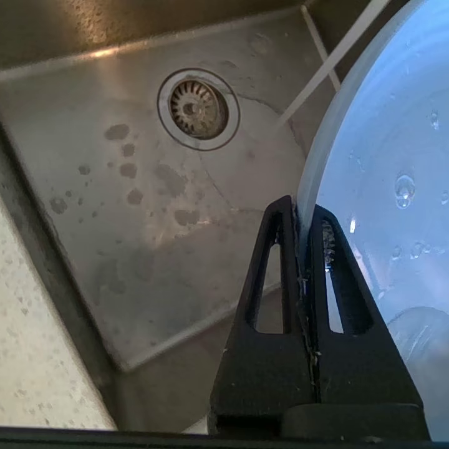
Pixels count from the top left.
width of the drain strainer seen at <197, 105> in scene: 113 millimetres
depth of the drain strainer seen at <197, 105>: 561 millimetres
